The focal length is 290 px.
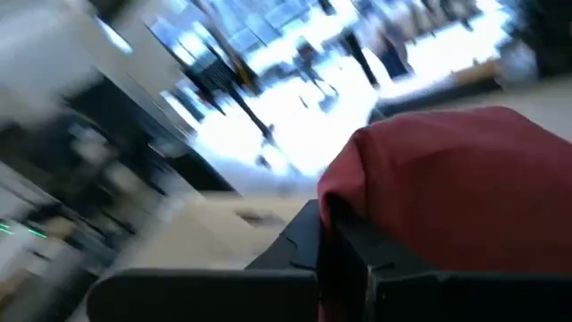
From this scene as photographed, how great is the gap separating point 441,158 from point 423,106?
0.67 m

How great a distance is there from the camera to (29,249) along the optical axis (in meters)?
2.13

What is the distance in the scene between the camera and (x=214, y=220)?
427 mm

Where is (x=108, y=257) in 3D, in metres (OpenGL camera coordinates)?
(-1.678, -0.868, -2.671)

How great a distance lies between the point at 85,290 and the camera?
88.09 inches

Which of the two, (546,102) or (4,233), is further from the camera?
(4,233)

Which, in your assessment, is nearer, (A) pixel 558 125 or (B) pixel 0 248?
(A) pixel 558 125

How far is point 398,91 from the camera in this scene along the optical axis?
799 mm

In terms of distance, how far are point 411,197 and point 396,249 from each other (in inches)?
1.21

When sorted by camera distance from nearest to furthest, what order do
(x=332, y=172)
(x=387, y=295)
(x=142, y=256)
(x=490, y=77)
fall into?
(x=387, y=295) < (x=332, y=172) < (x=142, y=256) < (x=490, y=77)

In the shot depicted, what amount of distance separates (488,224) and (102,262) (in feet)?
10.26

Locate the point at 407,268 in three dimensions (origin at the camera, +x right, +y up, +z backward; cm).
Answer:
(2.4, -2.1, -5.8)

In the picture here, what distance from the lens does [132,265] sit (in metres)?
0.37

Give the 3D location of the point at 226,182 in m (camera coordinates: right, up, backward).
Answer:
(-0.312, -0.095, -1.456)

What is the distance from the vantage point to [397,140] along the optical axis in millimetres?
101

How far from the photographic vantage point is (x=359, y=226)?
79mm

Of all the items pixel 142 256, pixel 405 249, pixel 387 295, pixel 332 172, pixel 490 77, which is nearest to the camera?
pixel 387 295

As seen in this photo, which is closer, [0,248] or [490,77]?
[490,77]

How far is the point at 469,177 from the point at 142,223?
3660 millimetres

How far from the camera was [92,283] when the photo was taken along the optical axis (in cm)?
227.4

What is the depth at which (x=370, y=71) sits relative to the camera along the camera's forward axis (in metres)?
2.32

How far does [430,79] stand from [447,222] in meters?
0.78
